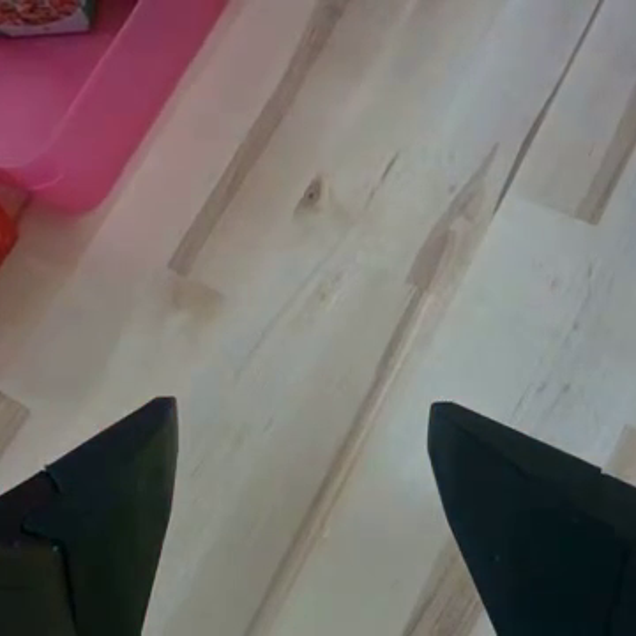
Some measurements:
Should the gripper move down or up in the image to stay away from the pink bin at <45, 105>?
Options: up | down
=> down
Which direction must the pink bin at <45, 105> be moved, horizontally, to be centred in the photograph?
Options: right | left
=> right
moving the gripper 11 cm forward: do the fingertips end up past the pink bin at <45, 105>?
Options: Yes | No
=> No
